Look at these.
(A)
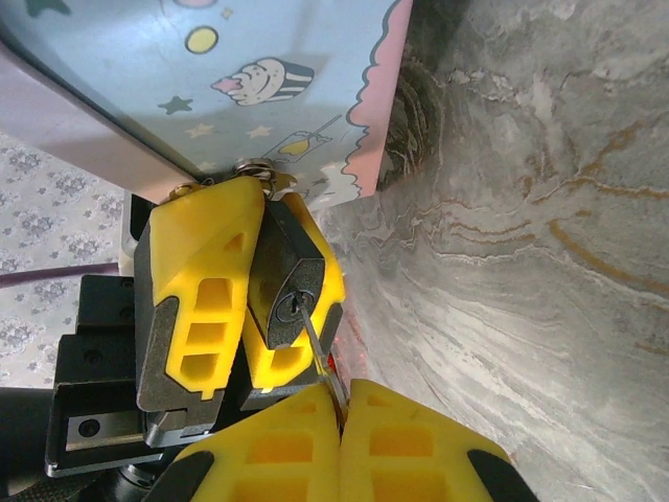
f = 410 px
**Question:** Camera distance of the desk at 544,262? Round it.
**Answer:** ~4 inches

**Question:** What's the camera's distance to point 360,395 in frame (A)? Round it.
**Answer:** ~3 inches

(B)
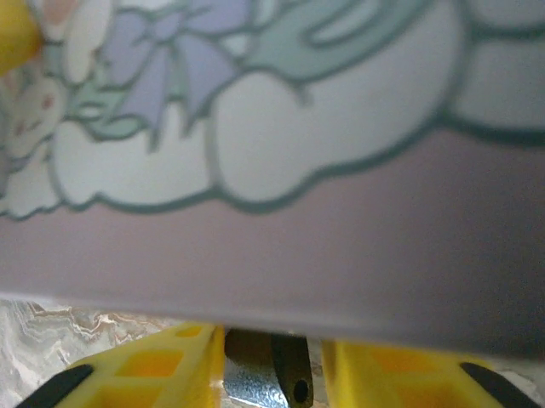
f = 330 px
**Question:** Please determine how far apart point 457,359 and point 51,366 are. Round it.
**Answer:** ~7 inches

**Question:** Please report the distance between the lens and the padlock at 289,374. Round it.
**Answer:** ~3 inches

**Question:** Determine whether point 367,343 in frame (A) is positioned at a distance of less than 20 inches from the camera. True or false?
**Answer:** true

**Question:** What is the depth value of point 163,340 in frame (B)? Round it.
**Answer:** ~3 inches

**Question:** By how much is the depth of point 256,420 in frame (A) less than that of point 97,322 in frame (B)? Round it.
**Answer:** 3 inches

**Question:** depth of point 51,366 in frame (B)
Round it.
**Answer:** ~6 inches

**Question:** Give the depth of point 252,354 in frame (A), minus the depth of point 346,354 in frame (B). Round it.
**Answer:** 2 inches

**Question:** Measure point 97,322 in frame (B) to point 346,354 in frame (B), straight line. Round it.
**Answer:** ~5 inches

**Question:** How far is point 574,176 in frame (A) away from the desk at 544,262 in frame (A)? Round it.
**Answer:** ~1 inch

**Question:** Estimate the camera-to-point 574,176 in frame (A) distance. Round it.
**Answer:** ~3 inches

